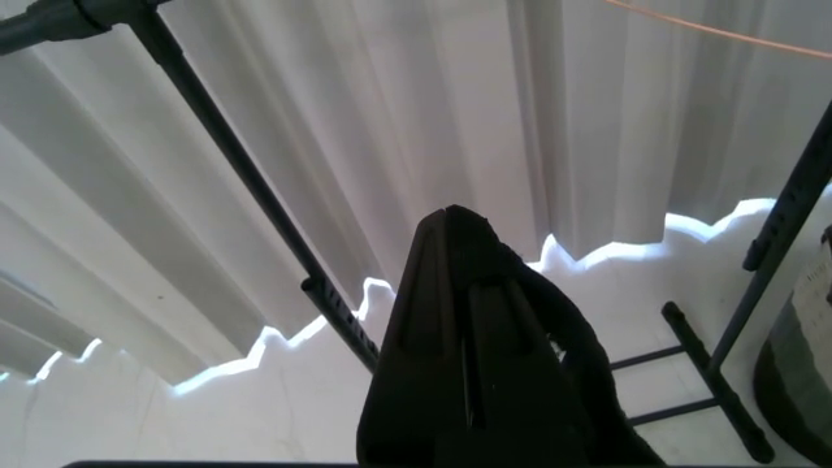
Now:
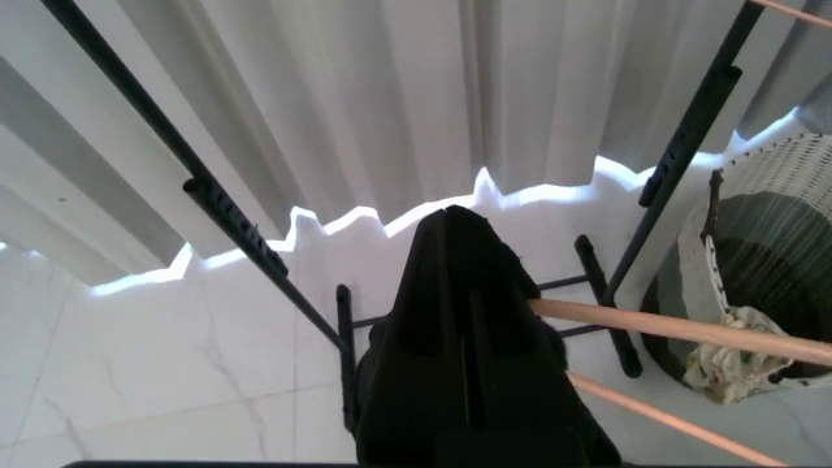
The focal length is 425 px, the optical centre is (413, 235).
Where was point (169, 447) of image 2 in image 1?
out of view
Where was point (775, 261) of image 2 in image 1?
out of view
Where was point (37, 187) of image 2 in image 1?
[137, 289]
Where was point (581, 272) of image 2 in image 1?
[676, 342]
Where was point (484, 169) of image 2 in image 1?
[551, 235]
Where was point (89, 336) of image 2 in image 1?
[172, 432]
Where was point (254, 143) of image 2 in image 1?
[331, 234]
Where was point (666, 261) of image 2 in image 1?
[778, 327]
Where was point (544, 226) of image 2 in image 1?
[624, 294]
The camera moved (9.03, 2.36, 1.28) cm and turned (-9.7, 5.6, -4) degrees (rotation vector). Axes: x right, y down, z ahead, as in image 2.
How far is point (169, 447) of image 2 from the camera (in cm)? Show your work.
Match in image 1: out of view, so can't triangulate
Depth by eye ≈ 110.9 cm
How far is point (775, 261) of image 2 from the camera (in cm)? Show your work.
Match in image 1: out of view, so can't triangulate
Depth by eye ≈ 101.6 cm
